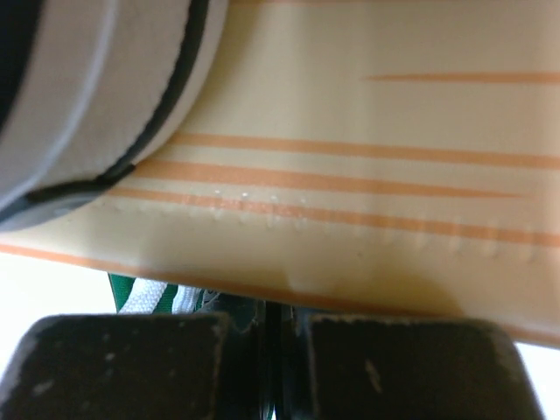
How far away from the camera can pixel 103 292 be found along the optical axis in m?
0.230

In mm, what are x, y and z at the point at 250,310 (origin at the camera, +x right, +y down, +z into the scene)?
(-7, 23, 79)

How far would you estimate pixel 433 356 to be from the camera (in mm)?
32

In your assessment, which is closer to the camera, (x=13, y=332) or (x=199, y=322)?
(x=199, y=322)

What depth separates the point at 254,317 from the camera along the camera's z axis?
74mm

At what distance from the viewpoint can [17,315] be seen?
247 mm

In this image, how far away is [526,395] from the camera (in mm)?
30

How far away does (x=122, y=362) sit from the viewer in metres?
0.032

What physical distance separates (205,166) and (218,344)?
7.3 centimetres

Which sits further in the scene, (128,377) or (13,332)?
(13,332)

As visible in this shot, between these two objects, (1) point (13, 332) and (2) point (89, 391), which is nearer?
(2) point (89, 391)

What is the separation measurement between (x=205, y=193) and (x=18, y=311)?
9.32 inches

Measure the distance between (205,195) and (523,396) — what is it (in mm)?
85

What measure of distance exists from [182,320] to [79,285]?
0.789 feet

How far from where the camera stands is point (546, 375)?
18.9cm

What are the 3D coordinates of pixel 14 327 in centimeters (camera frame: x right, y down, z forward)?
(-19.5, 8.6, 24.9)

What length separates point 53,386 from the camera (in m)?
0.031
